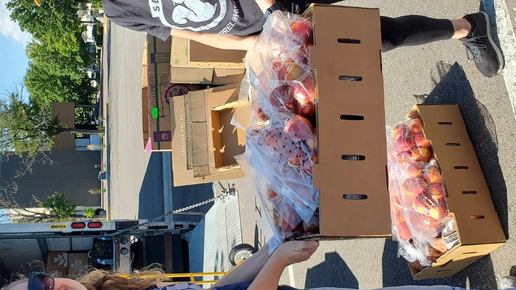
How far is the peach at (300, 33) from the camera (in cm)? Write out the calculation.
Edges: (305, 19), (305, 46)
True size: about 13.9 cm
Apparent size = 46 - 19 = 27 px
Focal length: about 450 px
Depth = focal length * true size / apparent size = 450 * 13.9 / 27 = 231.7 cm
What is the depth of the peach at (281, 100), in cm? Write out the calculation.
Edges: (282, 84), (282, 112)
True size: about 14.7 cm
Apparent size = 112 - 84 = 28 px
Depth = focal length * true size / apparent size = 450 * 14.7 / 28 = 236.2 cm
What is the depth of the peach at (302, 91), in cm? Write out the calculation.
Edges: (307, 75), (307, 104)
True size: about 14.8 cm
Apparent size = 104 - 75 = 29 px
Depth = focal length * true size / apparent size = 450 * 14.8 / 29 = 229.7 cm
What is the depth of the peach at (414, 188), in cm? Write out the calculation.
Edges: (402, 186), (427, 186)
True size: about 16.9 cm
Apparent size = 427 - 402 = 25 px
Depth = focal length * true size / apparent size = 450 * 16.9 / 25 = 304.2 cm
